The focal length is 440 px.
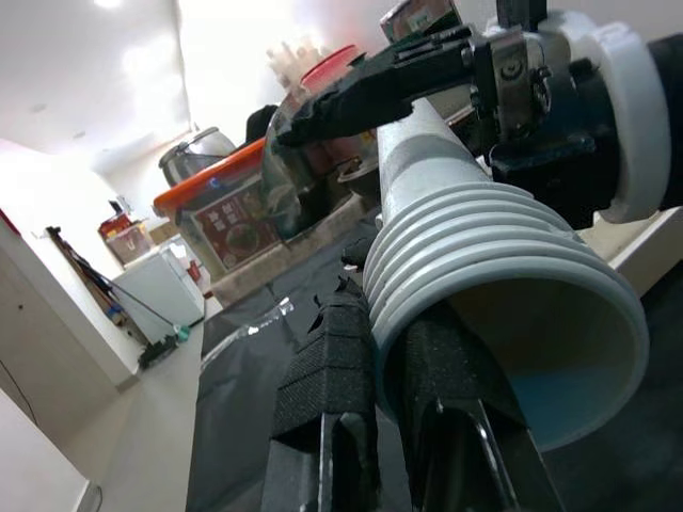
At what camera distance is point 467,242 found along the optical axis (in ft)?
0.25

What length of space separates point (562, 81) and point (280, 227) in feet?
3.75

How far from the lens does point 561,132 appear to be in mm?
124

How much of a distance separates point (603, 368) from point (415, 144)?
0.372ft

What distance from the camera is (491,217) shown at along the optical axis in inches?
3.11

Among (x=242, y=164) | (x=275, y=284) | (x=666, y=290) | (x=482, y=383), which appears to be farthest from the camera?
(x=242, y=164)

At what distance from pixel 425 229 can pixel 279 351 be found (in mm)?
508

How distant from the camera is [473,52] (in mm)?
127

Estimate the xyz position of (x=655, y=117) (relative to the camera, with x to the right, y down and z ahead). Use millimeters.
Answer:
(80, -36, 112)

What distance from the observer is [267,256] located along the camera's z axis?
4.014ft

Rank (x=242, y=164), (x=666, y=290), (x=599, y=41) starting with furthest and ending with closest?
(x=242, y=164), (x=666, y=290), (x=599, y=41)

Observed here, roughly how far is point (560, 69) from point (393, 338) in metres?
0.10

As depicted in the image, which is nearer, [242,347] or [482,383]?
[482,383]

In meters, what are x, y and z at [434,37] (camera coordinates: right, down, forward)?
(0.029, -0.072, 0.140)

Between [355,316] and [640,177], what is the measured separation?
0.09m

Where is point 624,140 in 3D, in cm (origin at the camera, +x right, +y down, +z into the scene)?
(7.5, -3.2, 11.7)

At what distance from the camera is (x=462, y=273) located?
0.228 ft

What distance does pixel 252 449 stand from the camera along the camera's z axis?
39.6 centimetres

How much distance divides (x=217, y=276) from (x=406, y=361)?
124.6cm

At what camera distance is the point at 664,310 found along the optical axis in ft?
0.95

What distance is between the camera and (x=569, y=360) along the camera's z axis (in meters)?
0.09

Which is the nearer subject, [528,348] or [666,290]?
[528,348]

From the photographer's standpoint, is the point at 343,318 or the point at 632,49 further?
the point at 632,49
